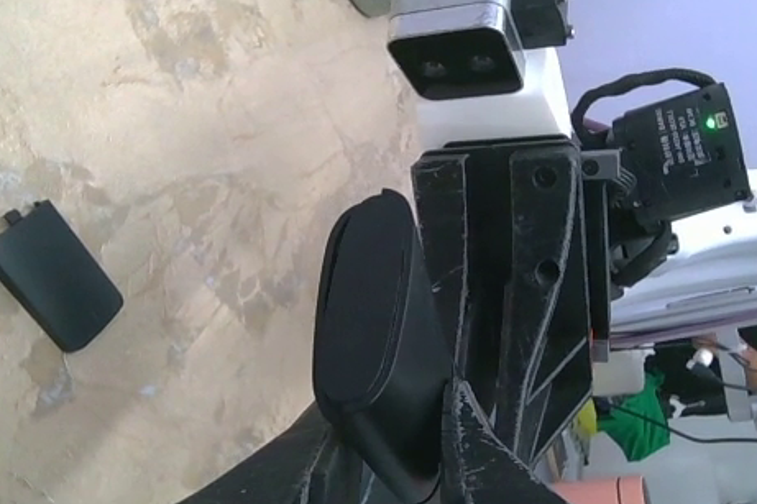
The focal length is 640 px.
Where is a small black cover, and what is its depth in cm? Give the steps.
Position in the image: (38, 258)
Opposite edges: (4, 217), (103, 329)
Size in the image = √((103 - 4)² + (329 - 217)²) = 149 px
Actual size ≈ 5.9 cm
Distance from the camera = focal length · actual size / size in the image = 640 · 5.9 / 149 = 25.3 cm
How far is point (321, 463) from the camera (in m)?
0.095
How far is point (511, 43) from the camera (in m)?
0.215
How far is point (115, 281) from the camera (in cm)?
29.7
